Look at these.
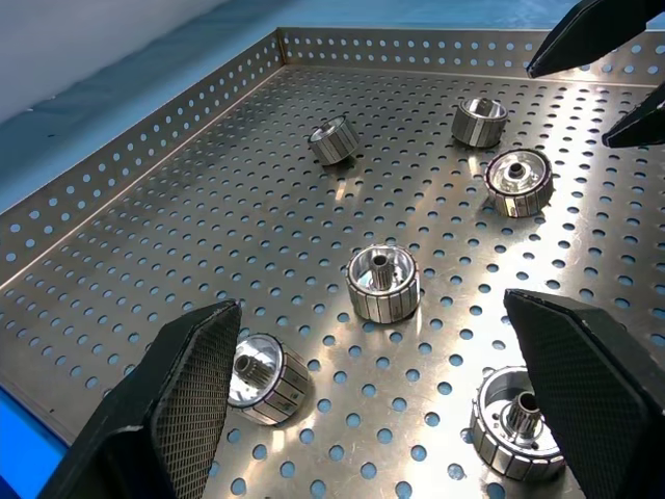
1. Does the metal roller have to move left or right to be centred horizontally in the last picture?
left
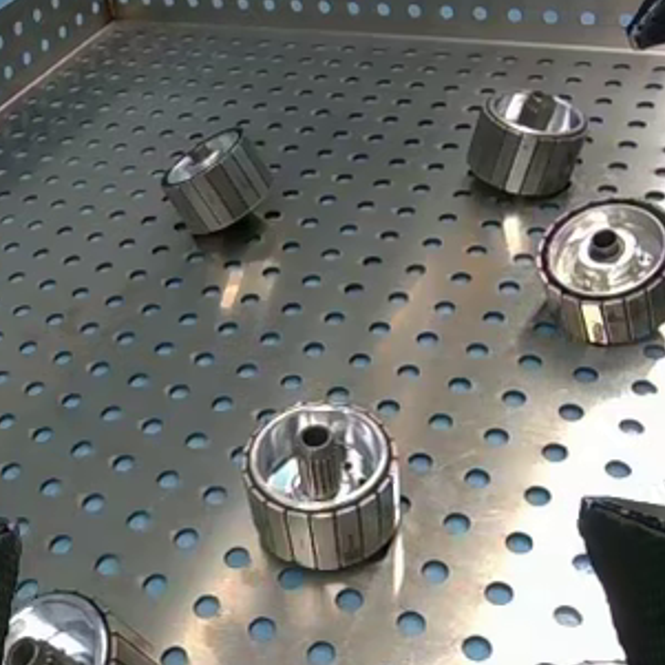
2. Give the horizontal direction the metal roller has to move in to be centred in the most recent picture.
left
